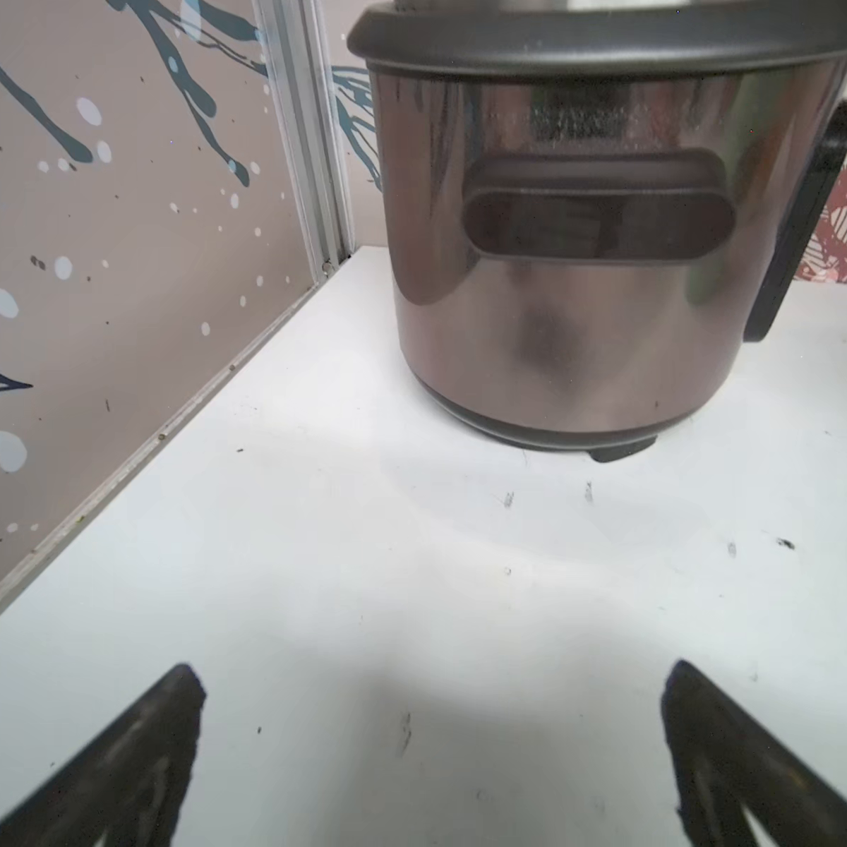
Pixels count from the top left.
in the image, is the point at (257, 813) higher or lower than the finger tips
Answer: lower
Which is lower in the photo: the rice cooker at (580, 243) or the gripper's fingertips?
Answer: the gripper's fingertips
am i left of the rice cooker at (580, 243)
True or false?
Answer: true
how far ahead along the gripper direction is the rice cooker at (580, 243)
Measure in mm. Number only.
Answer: 83
